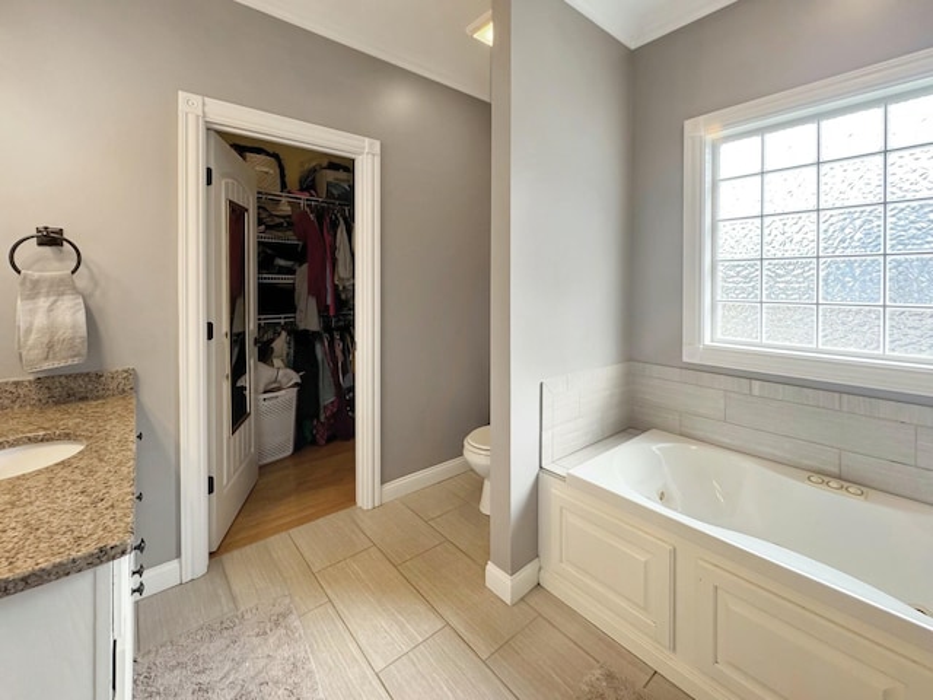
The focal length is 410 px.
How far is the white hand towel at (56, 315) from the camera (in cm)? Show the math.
Edges: (51, 271), (51, 369)
Physical span ≈ 34.1 cm
Span in pixels = 369 - 271 = 98 px
Distance from the camera = focal length * physical span / span in pixels = 410 * 34.1 / 98 = 142.7 cm
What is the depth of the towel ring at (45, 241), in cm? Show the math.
Edges: (7, 256), (82, 255)
Physical span ≈ 26.7 cm
Span in pixels = sqrt((82 - 7)^2 + (256 - 255)^2) = 75 px
Distance from the camera = focal length * physical span / span in pixels = 410 * 26.7 / 75 = 146.0 cm
